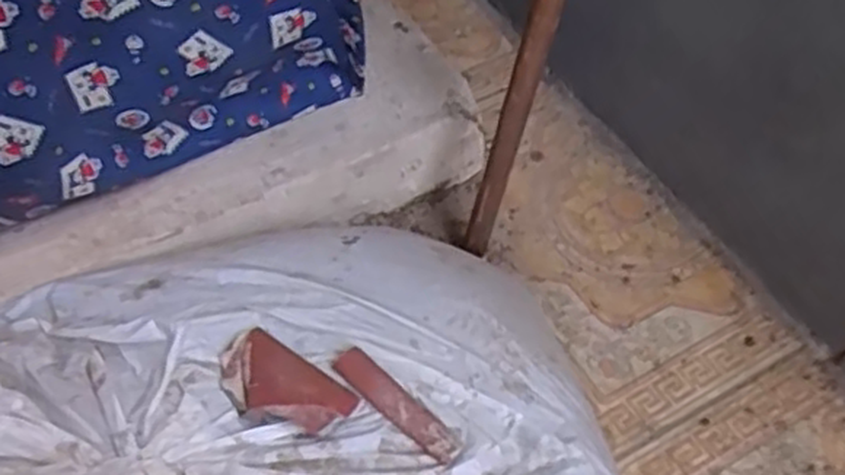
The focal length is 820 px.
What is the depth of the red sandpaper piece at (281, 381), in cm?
54.4
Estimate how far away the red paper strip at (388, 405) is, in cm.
54.1
